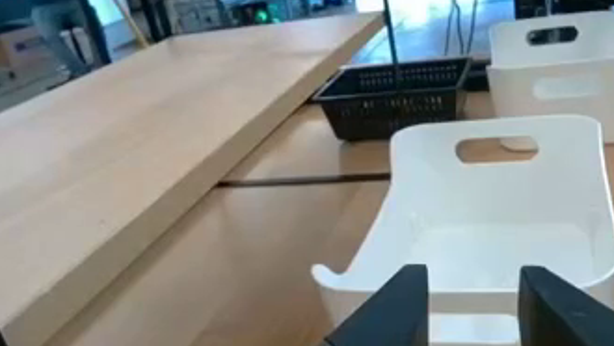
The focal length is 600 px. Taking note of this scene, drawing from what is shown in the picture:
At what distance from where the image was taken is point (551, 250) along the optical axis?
14.84 inches

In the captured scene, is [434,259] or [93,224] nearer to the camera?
[93,224]

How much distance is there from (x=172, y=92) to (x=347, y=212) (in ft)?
0.64

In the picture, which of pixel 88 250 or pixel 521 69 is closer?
pixel 88 250

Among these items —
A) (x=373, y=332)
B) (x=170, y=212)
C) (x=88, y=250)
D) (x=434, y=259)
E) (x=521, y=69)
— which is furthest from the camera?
(x=521, y=69)

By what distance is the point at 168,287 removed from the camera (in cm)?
46.2

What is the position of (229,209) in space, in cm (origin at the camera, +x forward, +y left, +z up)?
(56.3, 6.7, -3.3)

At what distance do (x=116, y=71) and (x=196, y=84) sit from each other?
11.1 centimetres

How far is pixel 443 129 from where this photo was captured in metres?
0.41

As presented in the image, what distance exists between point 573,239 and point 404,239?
11.5cm

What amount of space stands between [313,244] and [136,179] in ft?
0.80

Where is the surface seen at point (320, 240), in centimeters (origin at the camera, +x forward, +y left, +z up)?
(47.1, -1.2, -5.3)

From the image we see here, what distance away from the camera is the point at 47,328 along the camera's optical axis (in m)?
0.18

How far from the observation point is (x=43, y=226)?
216 mm

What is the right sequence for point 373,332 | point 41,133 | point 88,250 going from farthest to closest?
point 41,133 → point 88,250 → point 373,332

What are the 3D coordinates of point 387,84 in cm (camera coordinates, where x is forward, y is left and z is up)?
(70.0, -9.6, 10.3)

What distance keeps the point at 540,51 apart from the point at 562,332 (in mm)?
624

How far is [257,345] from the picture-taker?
370 mm

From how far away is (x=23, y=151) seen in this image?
310 millimetres

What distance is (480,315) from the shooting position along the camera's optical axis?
254 mm

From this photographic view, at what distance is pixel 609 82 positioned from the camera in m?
0.47

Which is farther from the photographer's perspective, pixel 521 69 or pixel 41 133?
pixel 521 69

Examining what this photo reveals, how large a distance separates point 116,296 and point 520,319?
415mm
